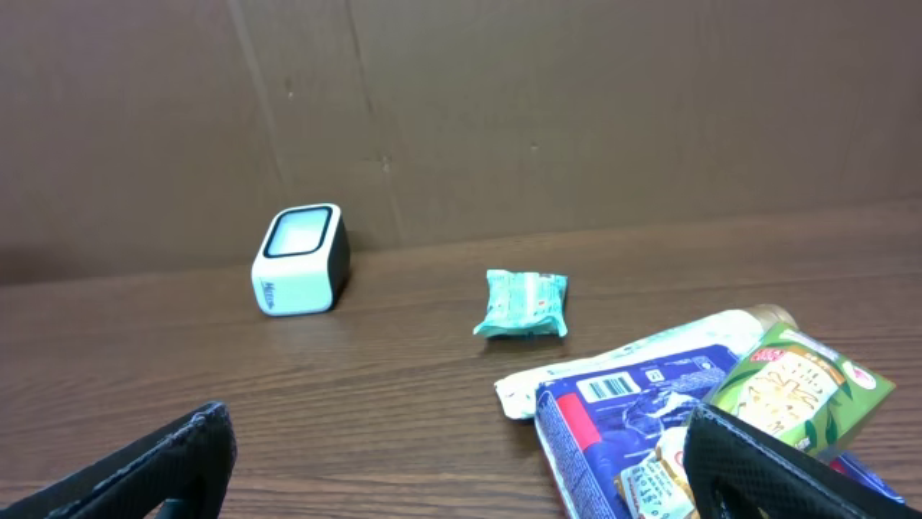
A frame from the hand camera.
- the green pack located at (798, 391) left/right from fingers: 6 inches to the right
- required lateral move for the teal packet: Right
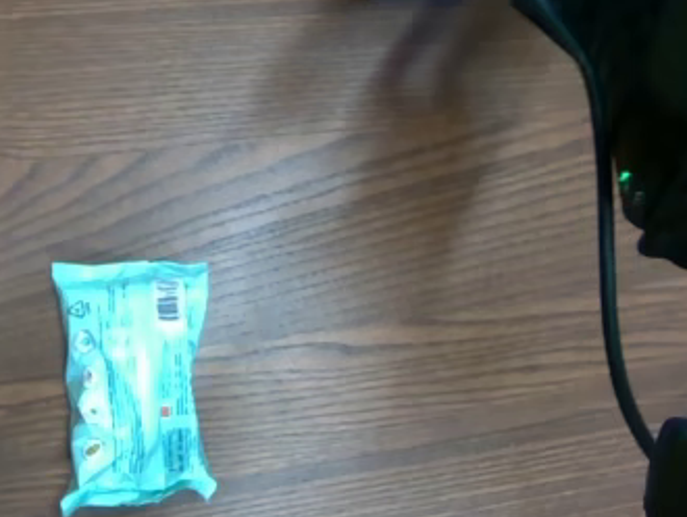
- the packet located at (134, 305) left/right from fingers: 3 inches to the left
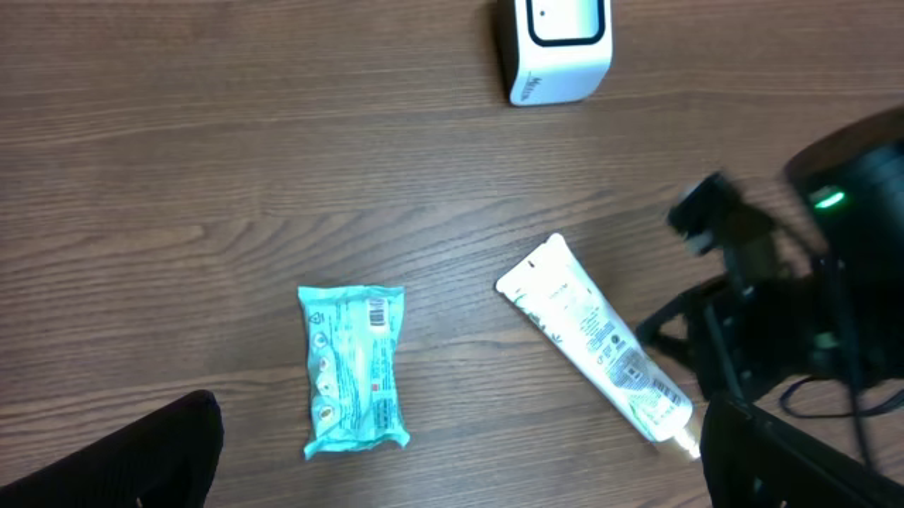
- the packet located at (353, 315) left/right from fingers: 3 inches to the left
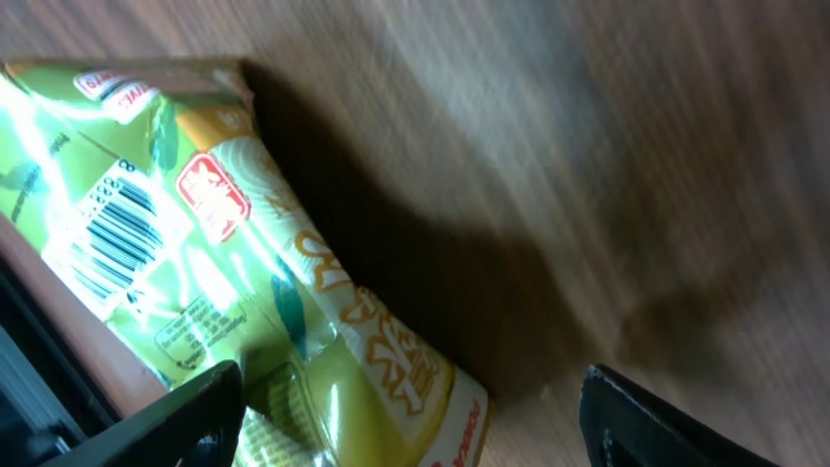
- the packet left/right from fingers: 2 inches to the left
